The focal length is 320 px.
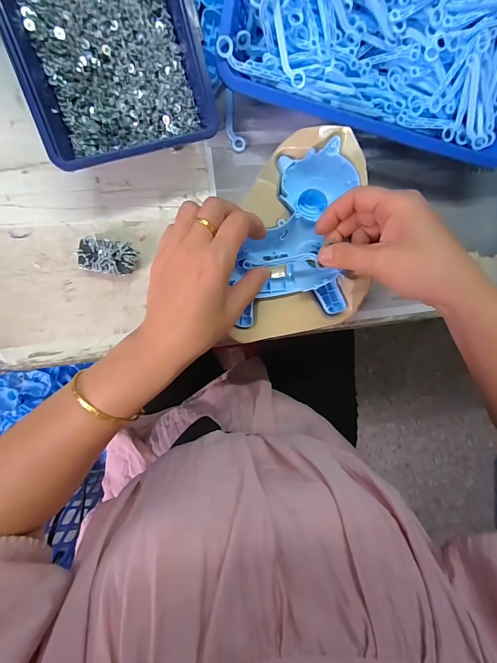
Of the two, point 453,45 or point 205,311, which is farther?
point 453,45

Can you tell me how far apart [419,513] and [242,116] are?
1.453 meters

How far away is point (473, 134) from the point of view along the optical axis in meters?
0.319

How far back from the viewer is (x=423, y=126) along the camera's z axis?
0.316 meters

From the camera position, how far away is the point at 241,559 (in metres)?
0.180

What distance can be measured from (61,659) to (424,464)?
1351 mm

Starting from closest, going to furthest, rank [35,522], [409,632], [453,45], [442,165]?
1. [409,632]
2. [35,522]
3. [453,45]
4. [442,165]

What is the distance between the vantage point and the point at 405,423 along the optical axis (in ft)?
3.860

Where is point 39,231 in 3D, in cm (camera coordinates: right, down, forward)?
(-20.6, -9.8, 31.5)

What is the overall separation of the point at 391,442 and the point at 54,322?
46.43 inches

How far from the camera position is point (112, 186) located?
12.64 inches

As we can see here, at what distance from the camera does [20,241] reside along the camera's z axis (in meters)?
0.313

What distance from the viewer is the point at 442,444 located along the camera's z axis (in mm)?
1228

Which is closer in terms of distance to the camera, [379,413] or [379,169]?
[379,169]

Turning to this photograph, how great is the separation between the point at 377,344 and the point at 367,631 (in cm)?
102.9

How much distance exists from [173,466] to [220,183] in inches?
11.04

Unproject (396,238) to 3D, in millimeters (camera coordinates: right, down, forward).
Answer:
(114, -72, 246)

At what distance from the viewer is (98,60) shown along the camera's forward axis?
0.277 m

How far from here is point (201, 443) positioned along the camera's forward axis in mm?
317

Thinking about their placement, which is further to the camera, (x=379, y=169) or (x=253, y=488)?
(x=379, y=169)

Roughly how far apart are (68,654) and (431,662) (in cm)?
18.3

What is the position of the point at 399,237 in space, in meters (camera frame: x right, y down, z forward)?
(0.115, -0.072, 0.245)

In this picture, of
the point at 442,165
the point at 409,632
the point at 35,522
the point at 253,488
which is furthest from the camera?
the point at 442,165
